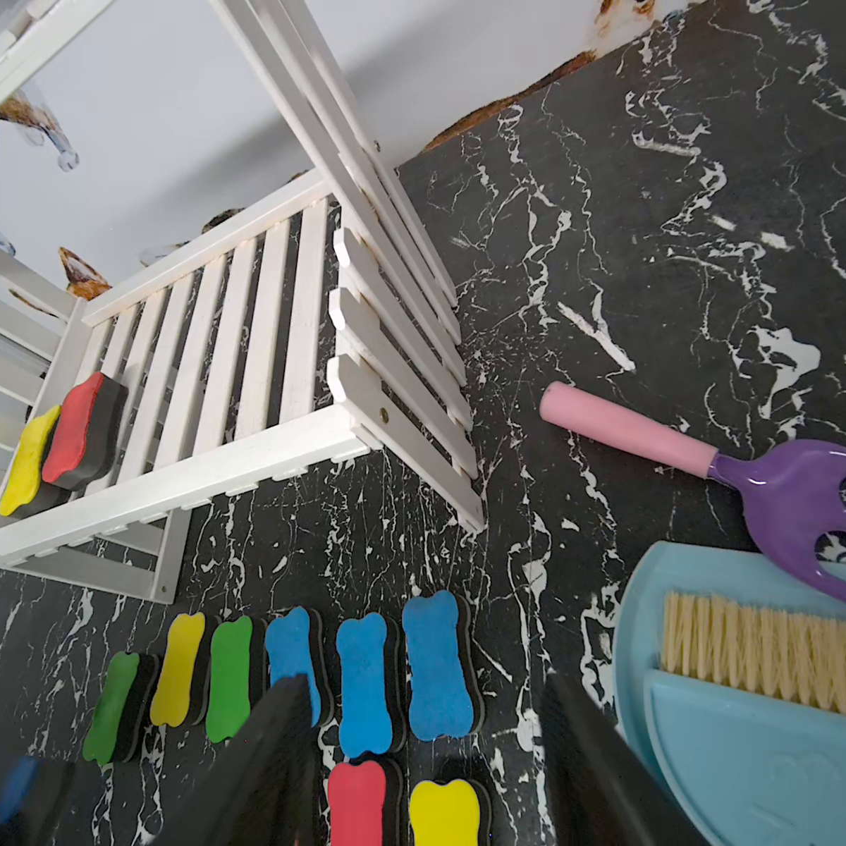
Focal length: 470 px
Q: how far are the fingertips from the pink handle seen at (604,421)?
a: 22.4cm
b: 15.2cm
a

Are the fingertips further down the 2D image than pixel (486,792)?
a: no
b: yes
a

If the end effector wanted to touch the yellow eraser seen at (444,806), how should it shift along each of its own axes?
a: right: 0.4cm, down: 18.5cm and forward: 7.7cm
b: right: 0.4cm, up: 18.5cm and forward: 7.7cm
a

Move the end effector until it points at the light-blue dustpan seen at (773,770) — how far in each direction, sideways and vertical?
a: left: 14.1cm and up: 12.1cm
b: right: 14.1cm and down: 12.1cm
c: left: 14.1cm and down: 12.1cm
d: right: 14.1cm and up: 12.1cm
b

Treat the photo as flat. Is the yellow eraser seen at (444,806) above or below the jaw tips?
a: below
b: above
a

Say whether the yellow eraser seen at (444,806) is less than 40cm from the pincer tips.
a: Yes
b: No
a

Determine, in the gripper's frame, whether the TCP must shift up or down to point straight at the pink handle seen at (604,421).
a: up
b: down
b

